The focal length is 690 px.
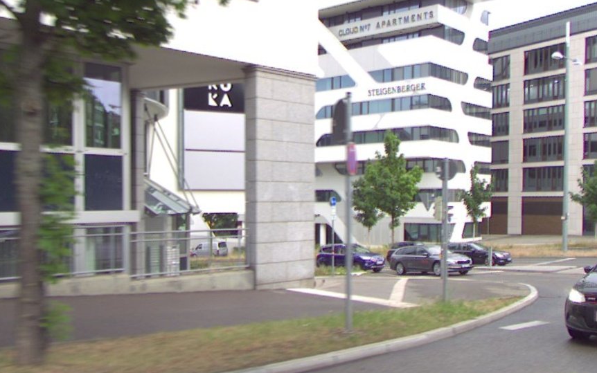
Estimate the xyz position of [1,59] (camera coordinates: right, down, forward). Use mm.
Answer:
(-2714, -1124, 6086)

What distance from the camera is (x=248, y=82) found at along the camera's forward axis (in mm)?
16117

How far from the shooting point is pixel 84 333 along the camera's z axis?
870cm

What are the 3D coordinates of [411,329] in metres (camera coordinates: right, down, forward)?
(1.53, 1.90, 9.63)

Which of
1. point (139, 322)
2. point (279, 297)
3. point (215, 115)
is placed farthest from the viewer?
point (215, 115)

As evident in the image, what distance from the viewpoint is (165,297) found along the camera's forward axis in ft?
41.9

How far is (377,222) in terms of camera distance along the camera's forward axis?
77413 mm

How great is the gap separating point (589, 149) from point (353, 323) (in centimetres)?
7912

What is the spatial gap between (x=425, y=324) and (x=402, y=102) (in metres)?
63.8

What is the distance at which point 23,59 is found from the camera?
242 inches

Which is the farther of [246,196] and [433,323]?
[246,196]

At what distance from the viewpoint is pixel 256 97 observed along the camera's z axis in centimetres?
1599

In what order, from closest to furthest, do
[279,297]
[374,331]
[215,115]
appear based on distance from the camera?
1. [374,331]
2. [279,297]
3. [215,115]

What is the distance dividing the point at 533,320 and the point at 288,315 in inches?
170

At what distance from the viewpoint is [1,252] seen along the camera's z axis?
58.8 ft

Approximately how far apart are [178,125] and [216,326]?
1915cm

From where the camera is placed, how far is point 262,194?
1605 cm

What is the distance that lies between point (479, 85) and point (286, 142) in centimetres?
6604

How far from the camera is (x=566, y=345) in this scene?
947 centimetres

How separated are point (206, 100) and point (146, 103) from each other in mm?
6045

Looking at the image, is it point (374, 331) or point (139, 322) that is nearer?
point (374, 331)

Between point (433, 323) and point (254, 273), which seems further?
point (254, 273)

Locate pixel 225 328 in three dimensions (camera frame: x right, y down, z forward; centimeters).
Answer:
(-100, 185, 920)
